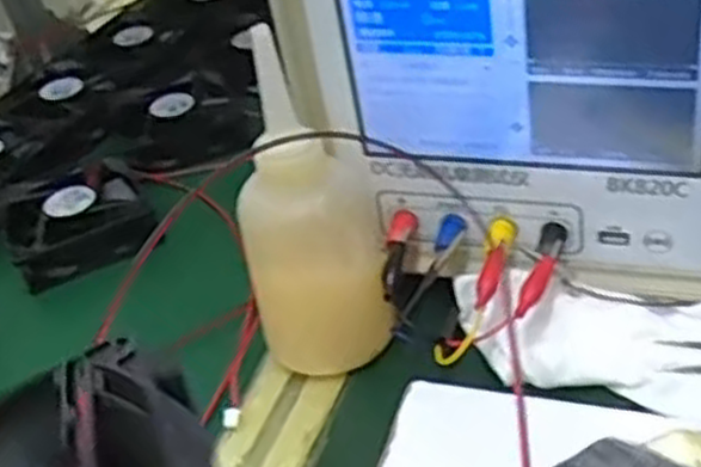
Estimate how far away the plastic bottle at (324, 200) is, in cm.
41.5
